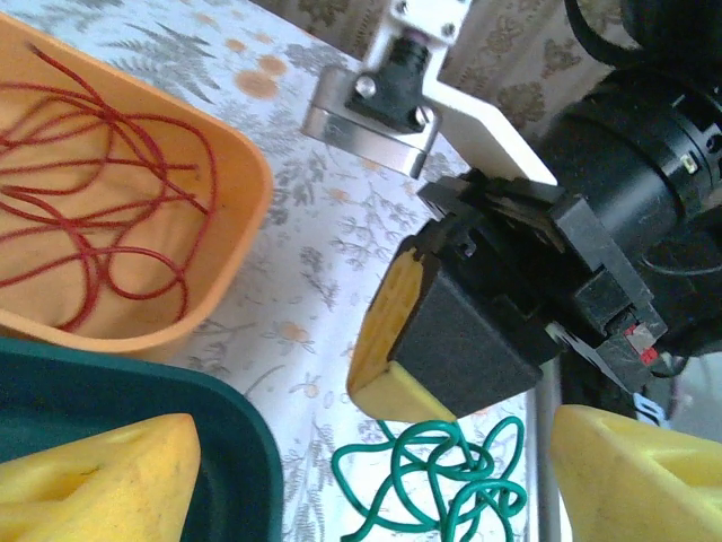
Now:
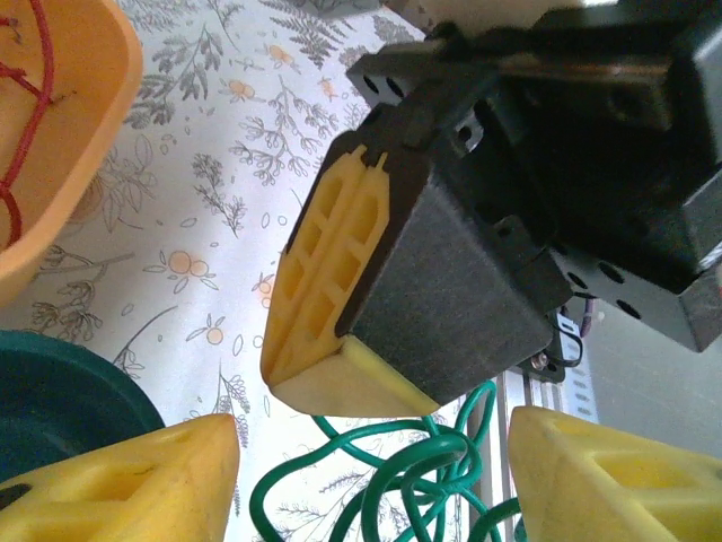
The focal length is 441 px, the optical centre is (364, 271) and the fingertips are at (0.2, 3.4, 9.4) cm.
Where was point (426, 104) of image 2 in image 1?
[445, 228]
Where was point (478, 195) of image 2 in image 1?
[479, 282]
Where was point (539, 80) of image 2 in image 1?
[511, 217]
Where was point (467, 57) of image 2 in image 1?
[478, 196]
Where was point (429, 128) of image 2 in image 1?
[442, 243]
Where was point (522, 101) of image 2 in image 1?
[505, 226]
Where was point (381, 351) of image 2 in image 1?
[414, 373]
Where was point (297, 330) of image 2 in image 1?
[369, 359]
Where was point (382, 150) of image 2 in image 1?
[423, 252]
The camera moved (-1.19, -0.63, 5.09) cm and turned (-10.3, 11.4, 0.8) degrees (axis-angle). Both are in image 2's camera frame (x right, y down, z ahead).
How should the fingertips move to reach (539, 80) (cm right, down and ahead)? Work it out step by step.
Same point in image 1: (511, 217)
Lens distortion: small
Corrected for the turn = (511, 217) rotated by (10.3, -11.4, -0.8) degrees = (421, 137)
Parallax in x = 421 - 539 = -118 px
Pixels from centre = 421 - 364 = 57 px
Depth = (focal length · move right - pixels from centre · move ahead) / parallax = (441 · (-1.19) - 57 · 5.09) / (-118) = (-524.79 - 290.13) / (-118) = -814.92 / (-118) = 6.9 cm
Right of the camera = (x - centre x) · depth / focal length = (539 - 364) · 6.9 / 441 = 2.7 cm
Down from the camera = (y - centre y) · depth / focal length = (80 - 271) · 6.9 / 441 = -3.0 cm
From the fingertips = (right, down, depth) - fingertips = (2.7, -3.0, 6.9) - (0.2, 3.4, 9.4) = (2.5, -6.4, -2.5) cm
If I closed now, would that point be between the fingertips? no
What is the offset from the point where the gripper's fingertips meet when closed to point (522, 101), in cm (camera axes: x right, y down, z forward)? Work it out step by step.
Same point in image 1: (505, 226)
Lens distortion: small
Corrected for the turn = (505, 226) rotated by (10.3, -11.4, -0.8) degrees = (415, 146)
Parallax in x = 415 - 522 = -107 px
Pixels from centre = 415 - 364 = 51 px
Depth = (focal length · move right - pixels from centre · move ahead) / parallax = (441 · (-1.19) - 51 · 5.09) / (-107) = (-524.79 - 259.59) / (-107) = -784.38 / (-107) = 7.3 cm
Right of the camera = (x - centre x) · depth / focal length = (522 - 364) · 7.3 / 441 = 2.6 cm
Down from the camera = (y - centre y) · depth / focal length = (101 - 271) · 7.3 / 441 = -2.8 cm
From the fingertips = (right, down, depth) - fingertips = (2.6, -2.8, 7.3) - (0.2, 3.4, 9.4) = (2.4, -6.2, -2.1) cm
If I closed now, would that point be between the fingertips? no
